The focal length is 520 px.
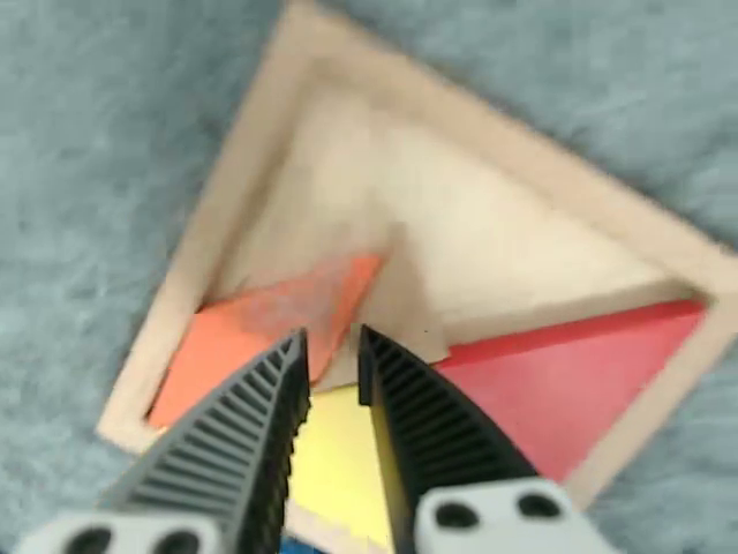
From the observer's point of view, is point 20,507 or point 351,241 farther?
point 20,507

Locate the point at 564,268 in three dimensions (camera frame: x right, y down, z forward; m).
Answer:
(0.051, -0.001, 0.128)

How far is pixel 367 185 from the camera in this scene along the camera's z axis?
0.124m

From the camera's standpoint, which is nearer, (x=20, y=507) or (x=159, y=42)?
(x=159, y=42)

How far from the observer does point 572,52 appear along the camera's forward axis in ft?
0.373

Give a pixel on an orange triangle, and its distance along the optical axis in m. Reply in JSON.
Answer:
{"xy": [255, 329], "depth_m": 0.135}

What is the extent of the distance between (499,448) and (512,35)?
8.4cm

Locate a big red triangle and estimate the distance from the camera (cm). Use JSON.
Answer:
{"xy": [565, 387], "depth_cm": 12.9}

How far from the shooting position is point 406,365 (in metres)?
0.111

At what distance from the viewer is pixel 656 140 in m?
0.118

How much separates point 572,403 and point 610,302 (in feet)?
0.087

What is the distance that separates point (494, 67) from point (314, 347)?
79 mm

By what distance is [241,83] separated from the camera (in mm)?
120

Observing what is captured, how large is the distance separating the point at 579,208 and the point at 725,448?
82 mm

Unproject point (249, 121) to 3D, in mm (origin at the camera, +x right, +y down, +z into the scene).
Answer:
(-24, -32, 115)

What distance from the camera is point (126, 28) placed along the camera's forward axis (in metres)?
0.117

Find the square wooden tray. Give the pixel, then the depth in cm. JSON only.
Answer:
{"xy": [461, 231], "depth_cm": 12.7}

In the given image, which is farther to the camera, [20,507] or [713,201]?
[20,507]

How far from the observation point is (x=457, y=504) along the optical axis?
73mm

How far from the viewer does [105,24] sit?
0.384 feet
